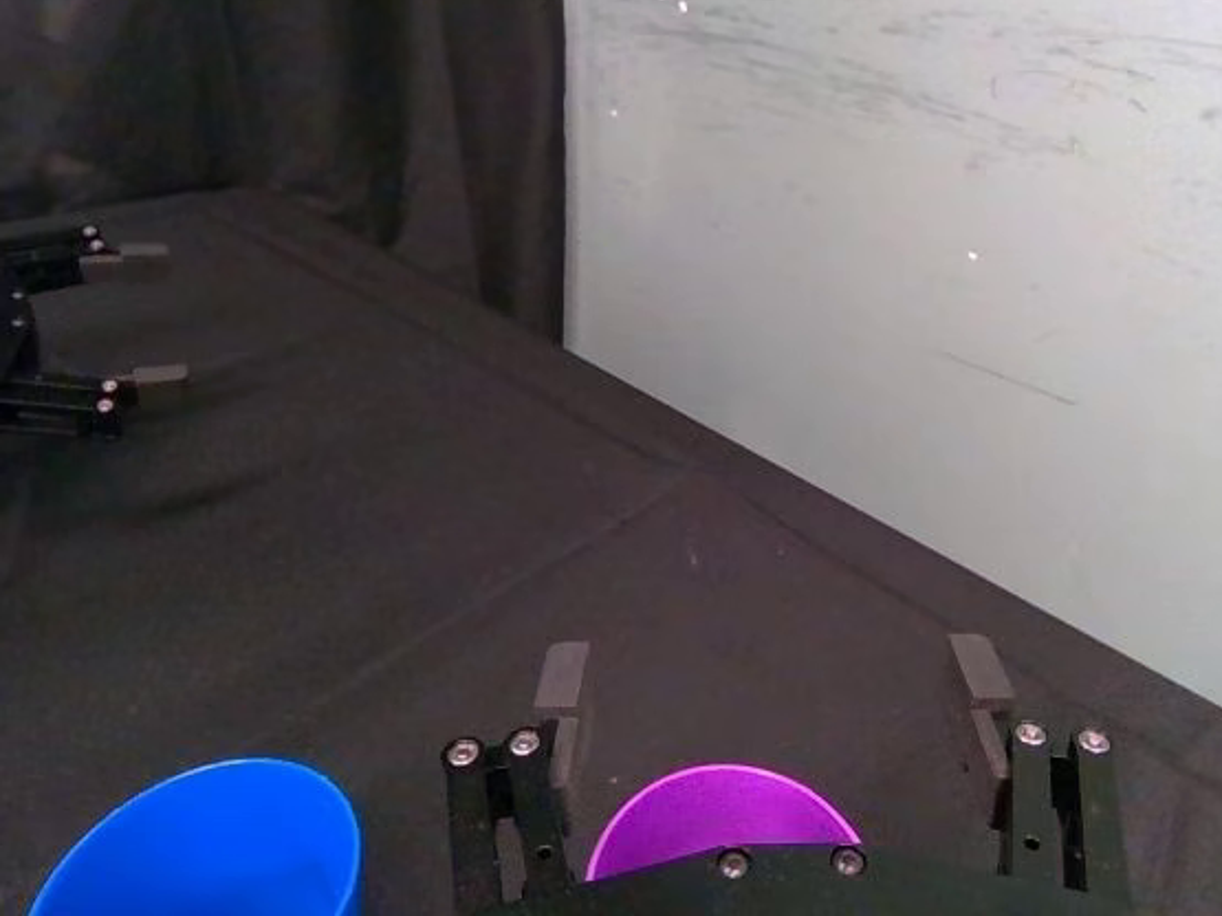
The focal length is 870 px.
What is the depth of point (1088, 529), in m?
0.69
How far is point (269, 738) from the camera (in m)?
0.31
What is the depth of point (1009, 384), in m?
0.69
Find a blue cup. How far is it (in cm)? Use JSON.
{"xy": [252, 837], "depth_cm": 22.0}
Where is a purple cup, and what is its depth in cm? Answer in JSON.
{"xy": [707, 807], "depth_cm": 21.1}
